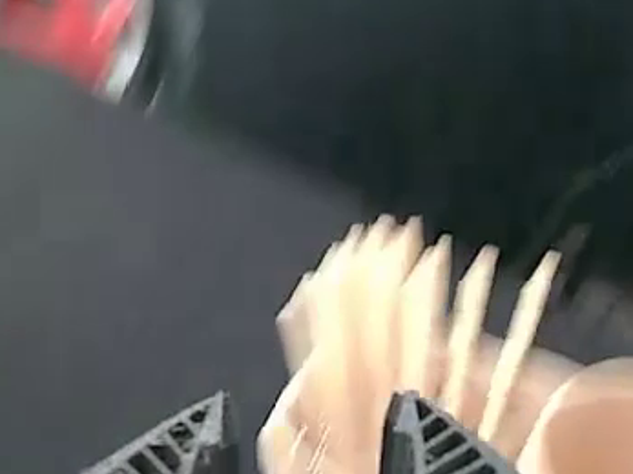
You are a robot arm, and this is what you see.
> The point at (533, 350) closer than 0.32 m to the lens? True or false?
False.
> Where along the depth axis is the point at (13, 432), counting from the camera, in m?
About 0.393 m.
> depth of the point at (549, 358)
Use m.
About 0.443 m.
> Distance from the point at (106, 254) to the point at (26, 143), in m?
About 0.111 m.
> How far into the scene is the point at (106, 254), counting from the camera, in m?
About 0.471 m.
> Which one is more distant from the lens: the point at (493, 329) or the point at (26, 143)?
The point at (26, 143).
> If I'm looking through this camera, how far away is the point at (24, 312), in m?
About 0.441 m.
